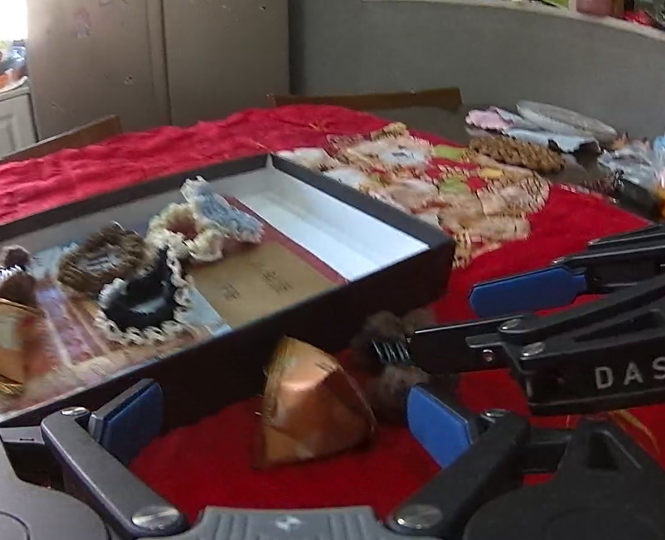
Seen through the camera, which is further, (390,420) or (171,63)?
(171,63)

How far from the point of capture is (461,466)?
7.7cm

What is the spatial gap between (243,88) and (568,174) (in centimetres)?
120.6

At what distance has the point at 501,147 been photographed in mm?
622

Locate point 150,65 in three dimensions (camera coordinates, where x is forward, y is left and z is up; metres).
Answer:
(1.232, 0.560, 0.649)

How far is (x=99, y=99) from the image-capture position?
1184mm

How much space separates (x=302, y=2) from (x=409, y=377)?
1622 mm

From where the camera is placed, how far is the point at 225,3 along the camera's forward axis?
4.202 feet

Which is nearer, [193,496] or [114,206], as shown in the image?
[193,496]

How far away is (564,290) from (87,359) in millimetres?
235

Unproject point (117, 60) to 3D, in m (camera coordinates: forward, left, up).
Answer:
(1.164, 0.643, 0.650)

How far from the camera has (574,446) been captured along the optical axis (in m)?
0.079

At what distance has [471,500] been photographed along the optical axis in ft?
0.213

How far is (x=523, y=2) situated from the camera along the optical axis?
84.5cm

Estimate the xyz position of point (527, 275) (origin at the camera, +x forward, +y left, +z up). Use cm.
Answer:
(19.2, -8.9, -0.2)

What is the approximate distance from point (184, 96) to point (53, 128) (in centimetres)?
44.3

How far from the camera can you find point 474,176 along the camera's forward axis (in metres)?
0.476

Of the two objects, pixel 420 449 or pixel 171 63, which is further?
pixel 171 63

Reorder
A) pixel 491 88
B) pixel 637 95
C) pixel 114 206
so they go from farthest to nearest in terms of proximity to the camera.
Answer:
1. pixel 491 88
2. pixel 637 95
3. pixel 114 206

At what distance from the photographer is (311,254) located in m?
0.311

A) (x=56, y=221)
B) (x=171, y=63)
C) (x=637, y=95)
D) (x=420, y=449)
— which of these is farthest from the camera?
(x=171, y=63)

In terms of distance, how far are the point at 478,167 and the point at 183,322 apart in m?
0.395

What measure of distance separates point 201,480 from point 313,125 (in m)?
0.549
